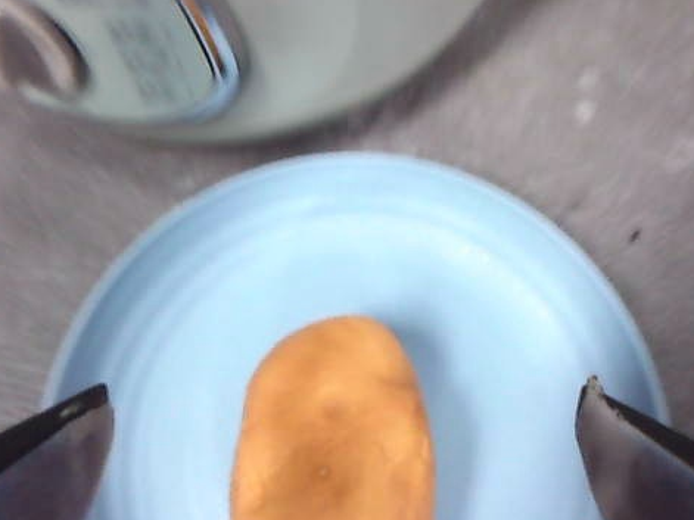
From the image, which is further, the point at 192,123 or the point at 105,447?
the point at 192,123

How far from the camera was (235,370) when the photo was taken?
0.24 m

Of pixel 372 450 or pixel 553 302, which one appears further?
pixel 553 302

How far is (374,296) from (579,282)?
0.07 metres

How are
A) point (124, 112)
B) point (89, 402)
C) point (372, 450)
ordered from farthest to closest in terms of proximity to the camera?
point (124, 112) > point (372, 450) > point (89, 402)

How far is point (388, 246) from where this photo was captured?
0.829ft

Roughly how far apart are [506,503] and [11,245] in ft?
0.71

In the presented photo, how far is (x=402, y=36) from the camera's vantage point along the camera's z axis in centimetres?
23.2

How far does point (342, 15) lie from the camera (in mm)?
207

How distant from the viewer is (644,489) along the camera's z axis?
4.25 inches

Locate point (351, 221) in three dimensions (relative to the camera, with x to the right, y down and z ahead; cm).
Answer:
(0.2, -1.5, 25.4)

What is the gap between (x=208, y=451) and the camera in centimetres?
23.4

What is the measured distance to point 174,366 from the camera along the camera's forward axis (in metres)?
0.24

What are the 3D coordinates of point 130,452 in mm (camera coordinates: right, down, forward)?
(-77, 68, 234)

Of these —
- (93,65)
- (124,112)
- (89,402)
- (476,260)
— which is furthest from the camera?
(476,260)

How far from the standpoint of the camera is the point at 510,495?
8.69 inches

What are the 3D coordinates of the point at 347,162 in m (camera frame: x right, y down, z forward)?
(0.000, -0.036, 0.246)

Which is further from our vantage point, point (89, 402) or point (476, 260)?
point (476, 260)

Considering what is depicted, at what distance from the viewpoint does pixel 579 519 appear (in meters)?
0.22

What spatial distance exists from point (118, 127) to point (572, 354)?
180 millimetres

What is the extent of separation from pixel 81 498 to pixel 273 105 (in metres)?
0.15

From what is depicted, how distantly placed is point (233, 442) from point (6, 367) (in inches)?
3.73

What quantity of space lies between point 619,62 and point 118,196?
0.21 meters
